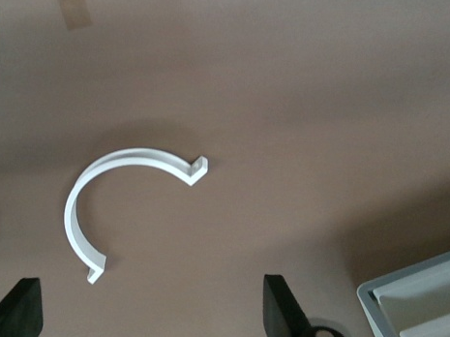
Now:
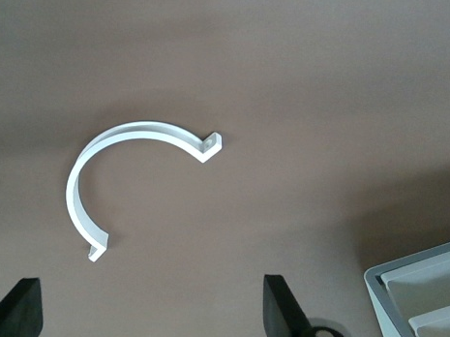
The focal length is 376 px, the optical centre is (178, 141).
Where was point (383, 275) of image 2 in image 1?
[375, 290]
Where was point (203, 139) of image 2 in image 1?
[191, 163]
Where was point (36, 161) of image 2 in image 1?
[36, 188]
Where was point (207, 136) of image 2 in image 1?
[194, 160]
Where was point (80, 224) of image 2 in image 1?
[79, 247]
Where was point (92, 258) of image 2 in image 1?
[90, 280]
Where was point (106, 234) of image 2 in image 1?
[104, 257]
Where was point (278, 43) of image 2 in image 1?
[255, 72]
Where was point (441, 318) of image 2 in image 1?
[431, 330]
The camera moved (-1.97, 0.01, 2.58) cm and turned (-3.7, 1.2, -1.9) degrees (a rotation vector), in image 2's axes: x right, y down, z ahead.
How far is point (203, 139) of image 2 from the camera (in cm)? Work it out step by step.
Match in image 1: (191, 163)
Lens distortion: small
Without the rotation = (191, 163) rotated by (3.7, -1.2, 1.9) degrees = (183, 139)
Shift in x = 183 - 203 = -20 px
Pixels from centre = 183 - 178 = 5 px
Depth = (focal length * move right - pixels from centre * move ahead) / shift = (376 * (-1.97) - 5 * 2.58) / (-20) = (-740.72 - 12.9) / (-20) = -753.62 / (-20) = 37.7 cm
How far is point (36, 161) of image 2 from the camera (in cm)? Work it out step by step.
Match in image 1: (36, 188)
Lens distortion: small
Without the rotation = (36, 188) rotated by (3.7, -1.2, 1.9) degrees = (27, 159)
Shift in x = 27 - 36 = -9 px, too small to triangulate
Depth: about 37.9 cm
